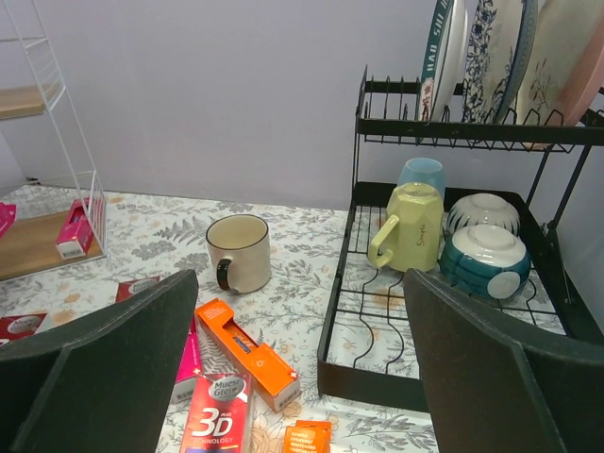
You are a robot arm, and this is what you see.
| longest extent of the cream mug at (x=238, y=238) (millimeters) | 117 |
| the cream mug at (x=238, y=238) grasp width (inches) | 3.2 |
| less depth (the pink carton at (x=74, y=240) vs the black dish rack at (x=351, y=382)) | black dish rack |
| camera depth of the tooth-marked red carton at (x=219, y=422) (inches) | 13.6 |
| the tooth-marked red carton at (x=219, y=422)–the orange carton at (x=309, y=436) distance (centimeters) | 8.5 |
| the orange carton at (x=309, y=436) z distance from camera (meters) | 0.341 |
